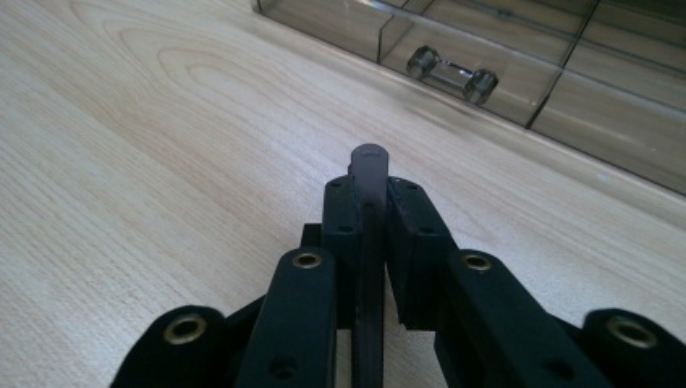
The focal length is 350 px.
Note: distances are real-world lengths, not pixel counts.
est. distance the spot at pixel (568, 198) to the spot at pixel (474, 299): 4 inches
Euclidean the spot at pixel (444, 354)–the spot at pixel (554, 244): 3 inches
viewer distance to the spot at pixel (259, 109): 6 inches
